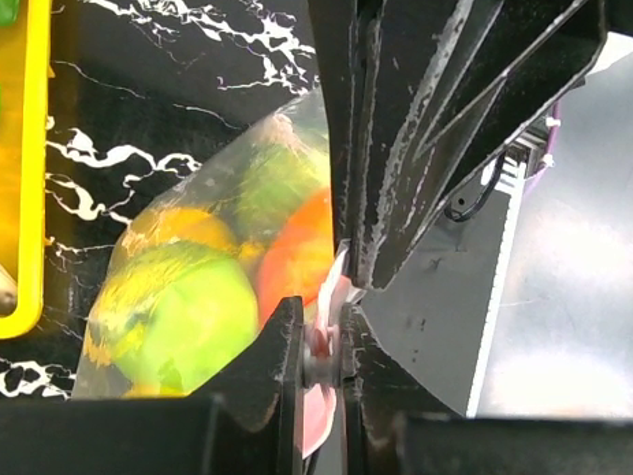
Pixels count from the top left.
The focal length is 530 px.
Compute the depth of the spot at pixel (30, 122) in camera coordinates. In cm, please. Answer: 33.5 centimeters, roughly.
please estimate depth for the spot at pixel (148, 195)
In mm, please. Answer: Its depth is about 409 millimeters.
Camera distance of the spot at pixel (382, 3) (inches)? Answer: I'd say 3.6 inches.
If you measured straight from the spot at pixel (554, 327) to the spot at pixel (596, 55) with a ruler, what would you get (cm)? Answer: Just about 42.0 centimeters.
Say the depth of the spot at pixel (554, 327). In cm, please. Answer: Close to 49.0 centimeters.
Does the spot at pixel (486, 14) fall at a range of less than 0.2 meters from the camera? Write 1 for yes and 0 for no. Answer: 1
